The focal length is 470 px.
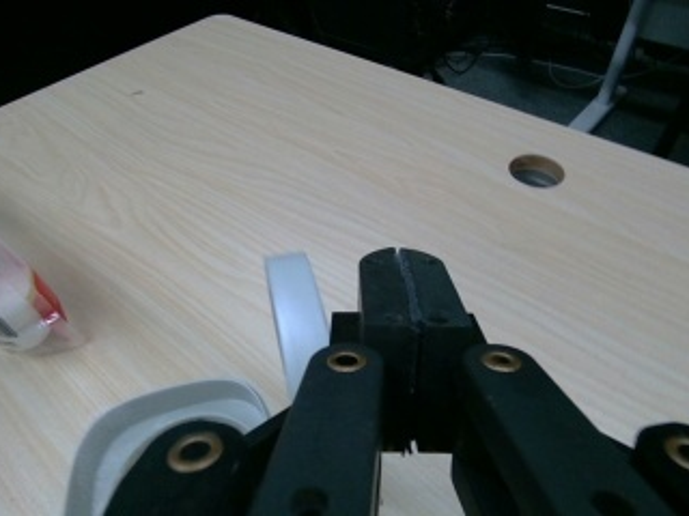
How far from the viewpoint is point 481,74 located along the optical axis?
1.76 metres

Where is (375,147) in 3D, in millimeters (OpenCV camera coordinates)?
(31, -109, 458)

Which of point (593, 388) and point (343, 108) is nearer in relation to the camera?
point (593, 388)

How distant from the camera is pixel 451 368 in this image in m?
0.08

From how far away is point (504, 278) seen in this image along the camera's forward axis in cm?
34.3

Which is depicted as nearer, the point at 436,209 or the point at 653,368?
the point at 653,368

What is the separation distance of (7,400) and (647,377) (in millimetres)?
404

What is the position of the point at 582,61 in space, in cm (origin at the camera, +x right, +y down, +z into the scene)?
(89.0, -73.6, 171.4)

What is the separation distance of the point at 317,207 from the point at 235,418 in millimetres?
190

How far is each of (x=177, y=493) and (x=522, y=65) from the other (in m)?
2.02

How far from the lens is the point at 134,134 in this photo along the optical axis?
494 millimetres

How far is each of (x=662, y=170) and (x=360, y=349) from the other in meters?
0.45

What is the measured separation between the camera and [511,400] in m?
0.06

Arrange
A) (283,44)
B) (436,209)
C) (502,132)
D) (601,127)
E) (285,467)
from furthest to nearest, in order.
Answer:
(601,127) → (283,44) → (502,132) → (436,209) → (285,467)

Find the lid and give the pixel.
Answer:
(293, 312)

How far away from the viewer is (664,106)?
1.53 metres

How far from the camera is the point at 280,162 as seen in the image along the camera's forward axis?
1.474ft

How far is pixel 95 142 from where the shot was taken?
0.49 meters
